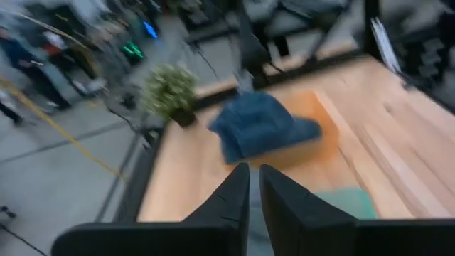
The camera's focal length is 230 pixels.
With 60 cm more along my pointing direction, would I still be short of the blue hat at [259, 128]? No.
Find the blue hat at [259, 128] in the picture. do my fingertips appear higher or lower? In the picture, the fingertips appear lower than the blue hat at [259, 128].
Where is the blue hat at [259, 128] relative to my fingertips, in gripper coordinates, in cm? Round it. Measured from the fingertips in gripper coordinates, the blue hat at [259, 128] lies 5 cm to the right, 10 cm down and 34 cm forward.
